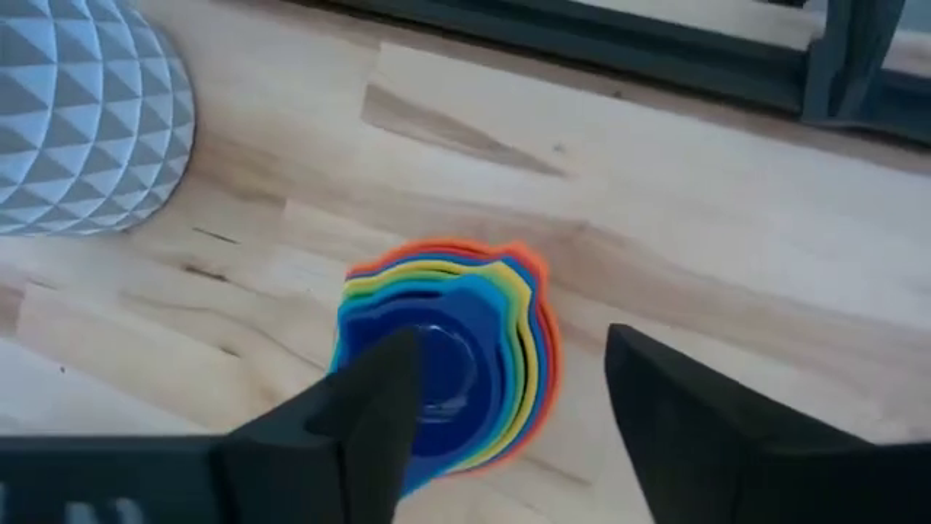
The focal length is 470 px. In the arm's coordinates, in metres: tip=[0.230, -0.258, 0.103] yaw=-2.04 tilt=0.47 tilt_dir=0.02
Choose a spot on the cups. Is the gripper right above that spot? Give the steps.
Cups: at (442, 357)
Where the gripper would land: (536, 331)
Offset right in the picture ≈ -0.028 m
Offset up in the picture ≈ -0.007 m
Picture right, in the arm's axes = (cos(yaw), sin(yaw)) = (cos(-2.04), sin(-2.04)) = (-0.452, -0.892)
Picture up, in the arm's axes = (-sin(yaw), cos(yaw)) = (0.892, -0.452)
Move = offset right * picture right + offset up * picture up = -0.028 * (-0.452, -0.892) + (-0.007) * (0.892, -0.452) = (0.006, 0.028) m
New position = tip + move = (0.230, -0.258) + (0.006, 0.028) = (0.236, -0.230) m
Length of the move = sqrt(0.006^2 + 0.028^2) = 0.029 m
Lined up (within 0.02 m)? 0.029 >= 0.02, so no
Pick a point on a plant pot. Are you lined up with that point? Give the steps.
Plant pot: at (88, 124)
Where the gripper would land: (536, 331)
Offset right in the picture ≈ -0.185 m
Offset up in the picture ≈ 0.081 m
Picture right, in the arm's axes = (cos(yaw), sin(yaw)) = (cos(-2.04), sin(-2.04)) = (-0.452, -0.892)
Picture up, in the arm's axes = (-sin(yaw), cos(yaw)) = (0.892, -0.452)
Move = offset right * picture right + offset up * picture up = -0.185 * (-0.452, -0.892) + 0.081 * (0.892, -0.452) = (0.156, 0.128) m
New position = tip + move = (0.230, -0.258) + (0.156, 0.128) = (0.386, -0.130) m
Length of the move = sqrt(0.156^2 + 0.128^2) = 0.202 m
Lined up (within 0.02 m)? 0.202 >= 0.02, so no
